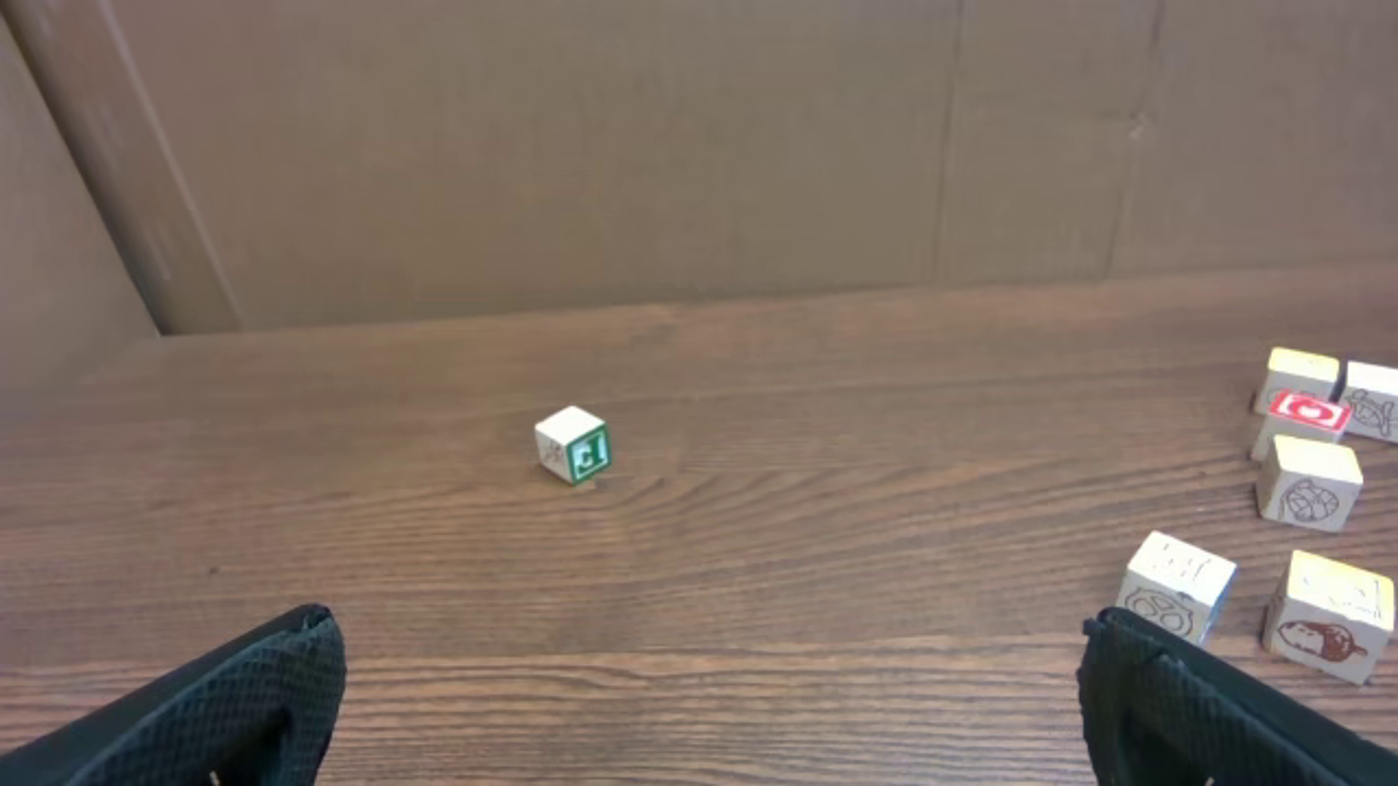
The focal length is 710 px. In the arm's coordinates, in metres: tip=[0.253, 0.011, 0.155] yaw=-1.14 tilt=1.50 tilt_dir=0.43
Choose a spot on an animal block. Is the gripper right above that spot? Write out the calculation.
Animal block: pixel (1313, 479)
Where the gripper would land: below the image
Gap right in the image ≈ 0.269 m
Gap up in the image ≈ 0.189 m
Image right, in the arm's axes = (cos(yaw), sin(yaw)) = (cos(-1.14), sin(-1.14)) = (0.418, -0.909)
Image up, in the arm's axes = (-sin(yaw), cos(yaw)) = (0.909, 0.418)
Move = gap right × image right + gap up × image up = 0.269 × (0.418, -0.909) + 0.189 × (0.909, 0.418) = (0.284, -0.166) m
Target = tip + move = (0.253, 0.011) + (0.284, -0.166) = (0.537, -0.155) m
Length of the move = √(0.284² + (-0.166)²) = 0.329 m
Lined up (within 0.02 m)? 0.329 ≥ 0.02, so no
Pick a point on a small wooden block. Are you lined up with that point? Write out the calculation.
Small wooden block: pixel (571, 435)
Where the gripper would land: below the image
Gap right in the image ≈ -0.079 m
Gap up in the image ≈ 0.261 m
Image right, in the arm's axes = (cos(yaw), sin(yaw)) = (cos(-1.14), sin(-1.14)) = (0.418, -0.909)
Image up, in the arm's axes = (-sin(yaw), cos(yaw)) = (0.909, 0.418)
Move = gap right × image right + gap up × image up = -0.079 × (0.418, -0.909) + 0.261 × (0.909, 0.418) = (0.204, 0.181) m
Target = tip + move = (0.253, 0.011) + (0.204, 0.181) = (0.457, 0.192) m
Length of the move = √(0.204² + 0.181²) = 0.273 m
Lined up (within 0.02 m)? 0.273 ≥ 0.02, so no
